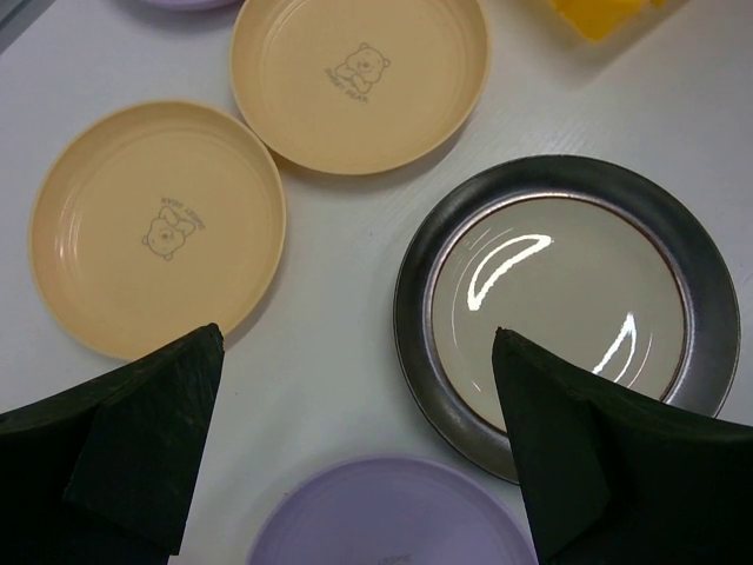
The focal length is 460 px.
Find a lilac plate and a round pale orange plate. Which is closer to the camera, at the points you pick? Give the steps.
Lilac plate: at (374, 511), depth ~ 31.2 cm
Round pale orange plate: at (158, 226), depth ~ 36.1 cm
Comparison: 31.2 < 36.1
Answer: lilac plate
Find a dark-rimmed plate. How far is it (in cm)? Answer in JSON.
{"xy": [590, 181], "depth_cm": 31.9}
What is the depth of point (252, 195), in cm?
35.7
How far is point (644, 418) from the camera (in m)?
0.075
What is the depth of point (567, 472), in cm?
9.1
